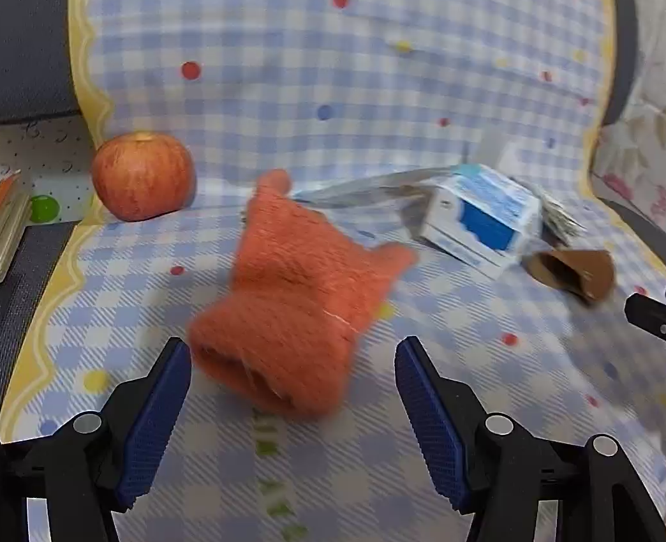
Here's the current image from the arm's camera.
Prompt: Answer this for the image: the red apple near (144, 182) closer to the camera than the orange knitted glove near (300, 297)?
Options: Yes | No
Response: No

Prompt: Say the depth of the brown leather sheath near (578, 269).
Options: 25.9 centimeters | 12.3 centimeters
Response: 25.9 centimeters

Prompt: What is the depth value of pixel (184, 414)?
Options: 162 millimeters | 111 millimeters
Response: 162 millimeters

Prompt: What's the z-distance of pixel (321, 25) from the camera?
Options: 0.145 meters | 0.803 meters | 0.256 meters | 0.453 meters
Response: 0.256 meters

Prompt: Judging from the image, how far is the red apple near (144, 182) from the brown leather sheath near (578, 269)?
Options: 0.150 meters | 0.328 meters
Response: 0.328 meters

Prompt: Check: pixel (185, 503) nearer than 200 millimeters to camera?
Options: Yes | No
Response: Yes

